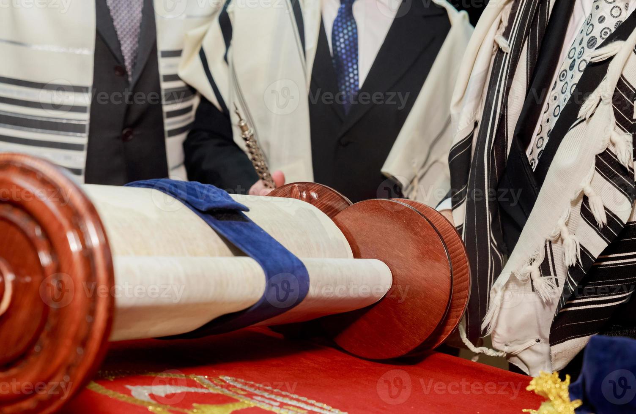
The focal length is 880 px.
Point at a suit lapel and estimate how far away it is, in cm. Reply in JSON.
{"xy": [325, 74], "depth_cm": 201.3}
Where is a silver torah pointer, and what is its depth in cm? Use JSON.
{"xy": [255, 151], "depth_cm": 188.8}
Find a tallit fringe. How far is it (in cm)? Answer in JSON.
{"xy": [594, 199], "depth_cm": 144.3}
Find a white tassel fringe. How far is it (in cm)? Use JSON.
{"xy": [566, 240], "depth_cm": 146.3}
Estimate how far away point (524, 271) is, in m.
1.530
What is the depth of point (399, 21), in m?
2.055
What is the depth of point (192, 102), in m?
2.189
